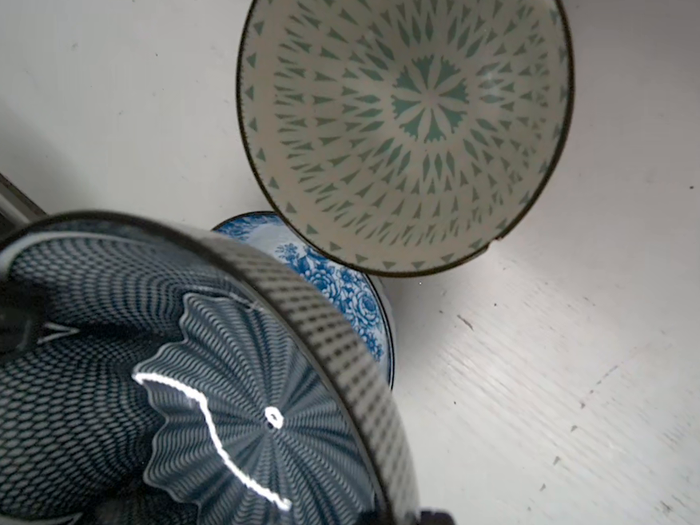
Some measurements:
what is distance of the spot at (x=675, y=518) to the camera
It's 24.5cm away.
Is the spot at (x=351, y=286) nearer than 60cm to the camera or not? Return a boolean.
True
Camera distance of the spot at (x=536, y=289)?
Around 25.3cm.
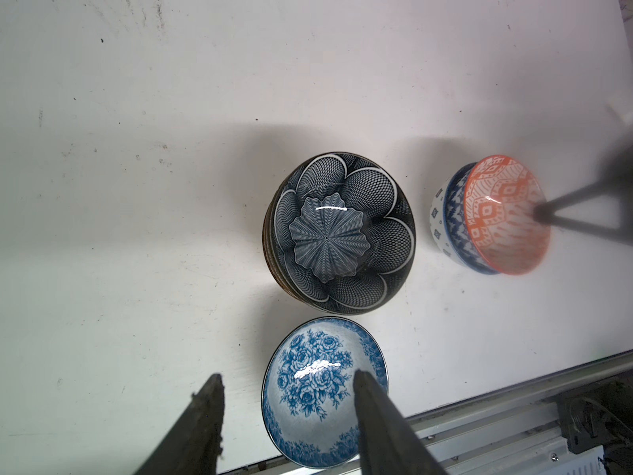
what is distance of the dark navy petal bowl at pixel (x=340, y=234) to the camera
It's 24.4cm away.
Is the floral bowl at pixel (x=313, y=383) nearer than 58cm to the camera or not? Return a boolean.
True
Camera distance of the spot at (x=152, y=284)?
Around 24.4cm.
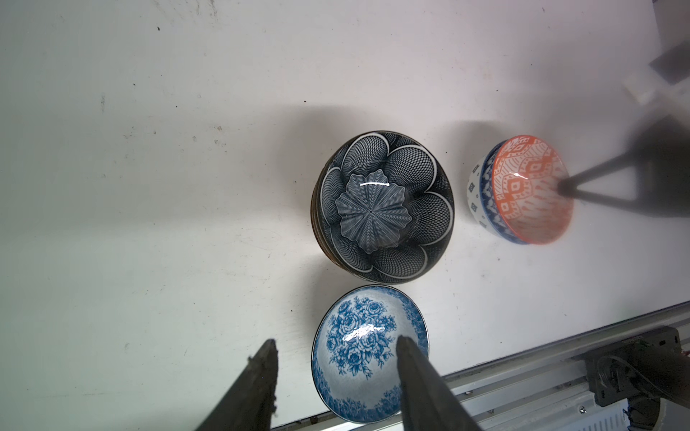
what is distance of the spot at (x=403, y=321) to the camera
It's 26.5cm away.
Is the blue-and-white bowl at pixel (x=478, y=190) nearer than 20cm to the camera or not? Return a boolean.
False
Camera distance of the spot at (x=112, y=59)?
Around 24.6cm.
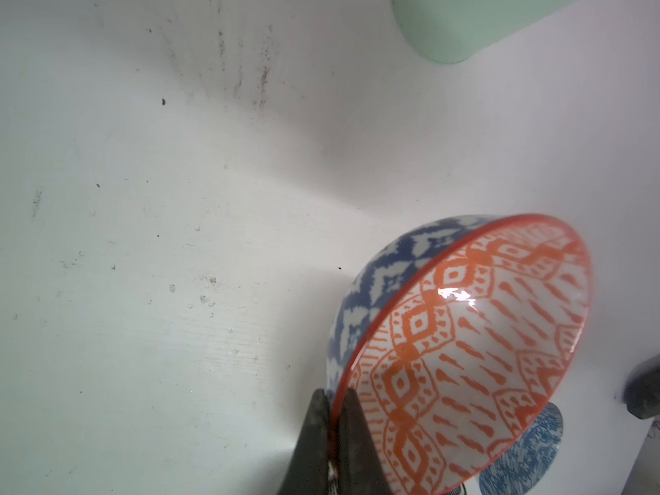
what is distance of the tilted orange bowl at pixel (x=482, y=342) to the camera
It's 14.2cm away.
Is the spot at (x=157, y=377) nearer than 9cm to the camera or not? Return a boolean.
False
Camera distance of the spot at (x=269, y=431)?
Around 25.6cm.
